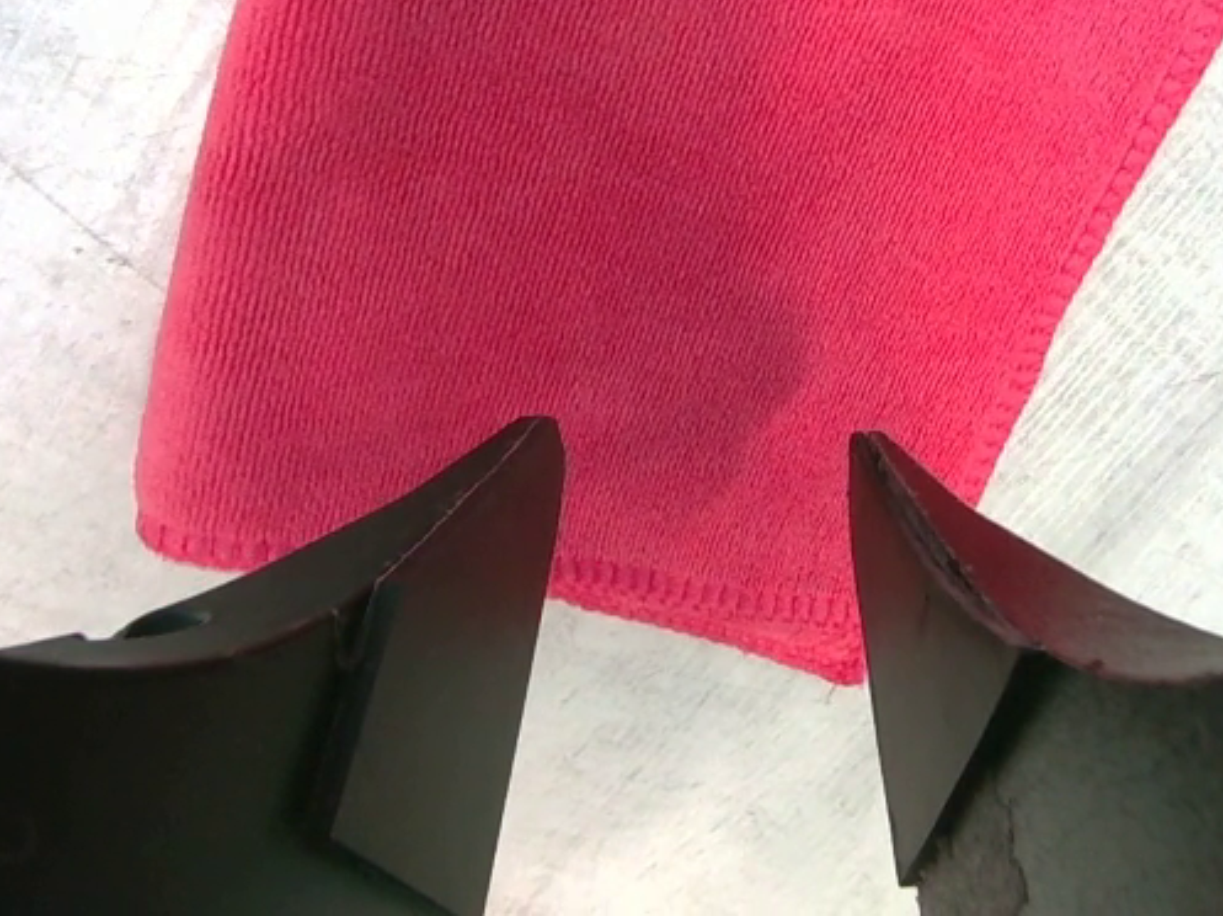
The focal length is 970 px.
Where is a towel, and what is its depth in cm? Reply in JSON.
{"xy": [697, 97], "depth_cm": 14.7}
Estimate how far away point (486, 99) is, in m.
0.140
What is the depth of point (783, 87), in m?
0.150
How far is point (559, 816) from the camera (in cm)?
21.5
